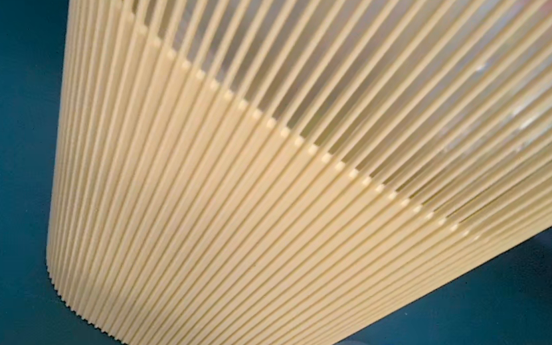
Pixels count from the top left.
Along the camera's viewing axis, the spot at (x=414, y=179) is 16.6 centimeters out.
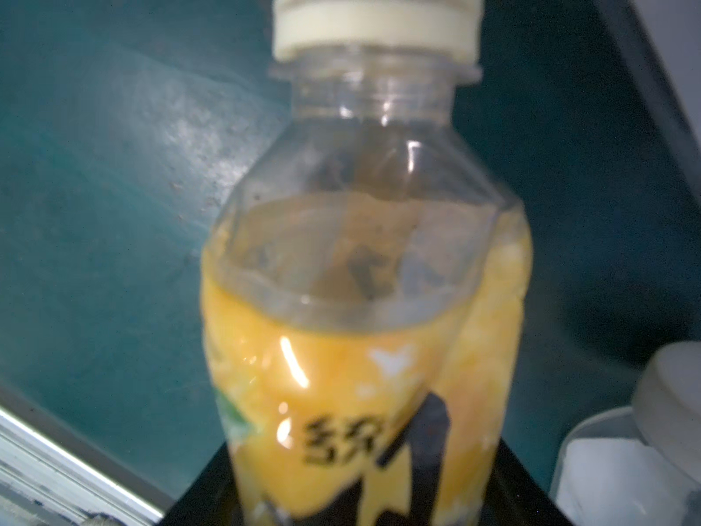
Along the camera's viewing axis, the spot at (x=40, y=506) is 18.3 centimeters out.
